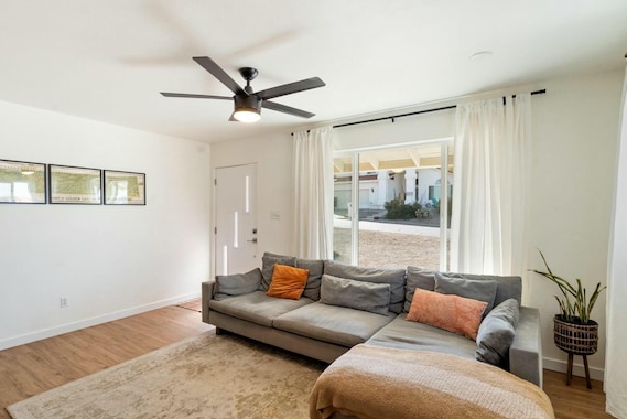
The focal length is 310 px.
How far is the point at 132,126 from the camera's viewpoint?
4136mm

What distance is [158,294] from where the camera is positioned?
4541mm

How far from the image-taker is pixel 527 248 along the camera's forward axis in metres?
2.98

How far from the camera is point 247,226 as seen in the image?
16.2 ft

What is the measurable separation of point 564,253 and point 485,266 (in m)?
0.63

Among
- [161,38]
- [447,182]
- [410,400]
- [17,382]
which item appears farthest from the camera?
[447,182]

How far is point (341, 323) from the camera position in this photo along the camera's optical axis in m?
2.72

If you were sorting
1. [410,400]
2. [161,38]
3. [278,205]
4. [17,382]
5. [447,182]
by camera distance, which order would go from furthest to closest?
[278,205] → [447,182] → [17,382] → [161,38] → [410,400]

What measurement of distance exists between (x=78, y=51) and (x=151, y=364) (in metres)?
2.63

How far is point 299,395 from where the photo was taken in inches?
93.7

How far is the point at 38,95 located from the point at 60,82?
1.83ft

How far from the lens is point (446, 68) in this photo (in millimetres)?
2625

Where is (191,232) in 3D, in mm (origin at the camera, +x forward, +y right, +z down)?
(5084, -2027, 374)

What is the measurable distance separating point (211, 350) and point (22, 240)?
2.38m

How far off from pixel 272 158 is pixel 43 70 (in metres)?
2.74

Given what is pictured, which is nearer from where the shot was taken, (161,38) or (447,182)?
(161,38)

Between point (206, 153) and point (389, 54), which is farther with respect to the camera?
point (206, 153)

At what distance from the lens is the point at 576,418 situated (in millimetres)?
2234

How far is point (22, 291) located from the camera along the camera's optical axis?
10.6 feet

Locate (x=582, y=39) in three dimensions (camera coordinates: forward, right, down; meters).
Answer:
(2.22, 1.81, -1.15)

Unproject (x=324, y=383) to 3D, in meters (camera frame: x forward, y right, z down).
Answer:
(1.83, 0.06, 1.01)

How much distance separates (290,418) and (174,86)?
9.49 ft
